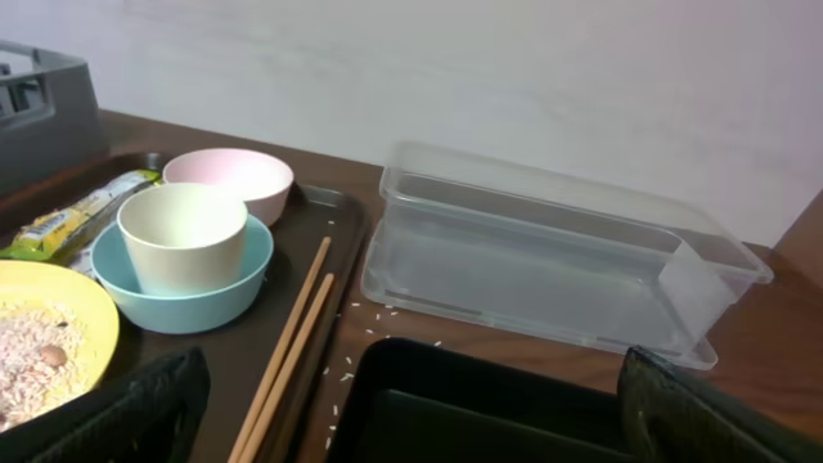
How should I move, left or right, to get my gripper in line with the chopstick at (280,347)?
left
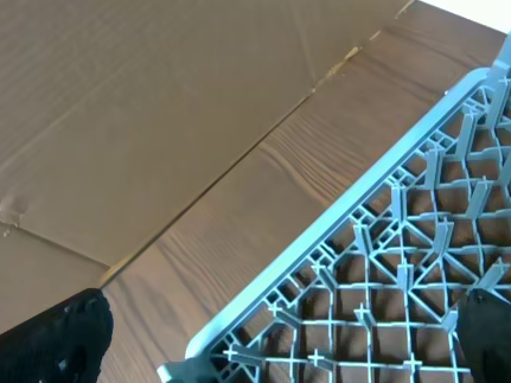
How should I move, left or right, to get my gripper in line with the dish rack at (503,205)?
right
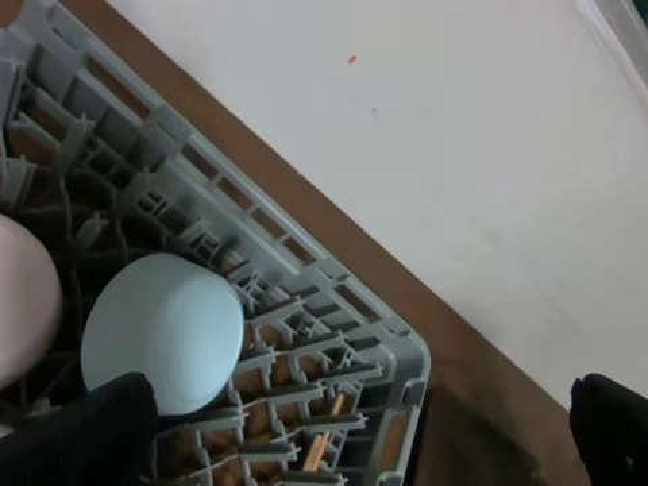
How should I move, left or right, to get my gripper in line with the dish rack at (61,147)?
left
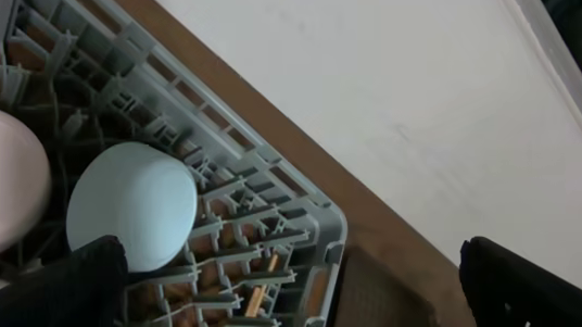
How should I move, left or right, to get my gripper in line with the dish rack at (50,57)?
left
